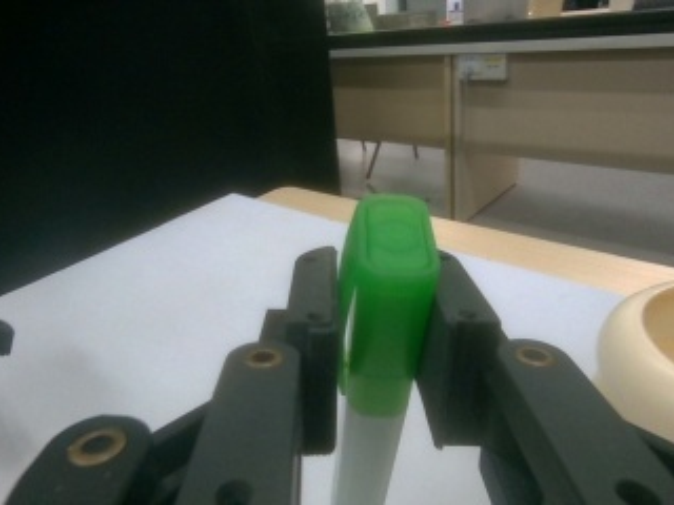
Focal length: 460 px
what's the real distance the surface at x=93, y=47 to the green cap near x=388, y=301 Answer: 109 centimetres
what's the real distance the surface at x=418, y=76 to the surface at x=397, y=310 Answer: 178 centimetres
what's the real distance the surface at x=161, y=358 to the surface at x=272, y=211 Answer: 27 centimetres
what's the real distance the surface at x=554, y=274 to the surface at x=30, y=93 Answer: 93 centimetres
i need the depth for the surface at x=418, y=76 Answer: 171 centimetres
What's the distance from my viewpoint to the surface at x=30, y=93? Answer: 84 centimetres
